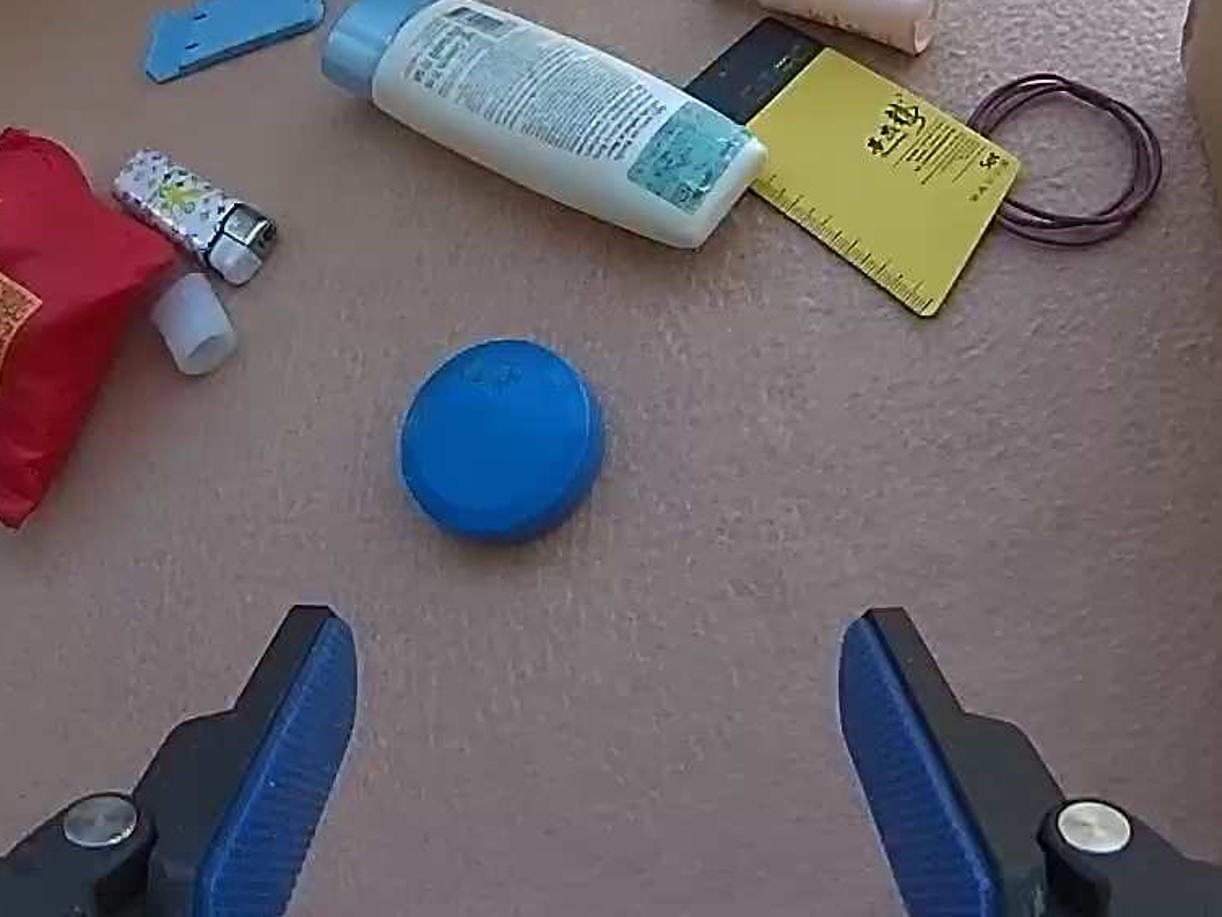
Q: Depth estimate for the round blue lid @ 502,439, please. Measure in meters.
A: Approximately 0.236 m.
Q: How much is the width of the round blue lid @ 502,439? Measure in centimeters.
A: About 4.9 cm.
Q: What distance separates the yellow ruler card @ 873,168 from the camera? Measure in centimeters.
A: About 24.8 cm.
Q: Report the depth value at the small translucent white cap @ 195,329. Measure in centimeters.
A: 28.4 cm from the camera.
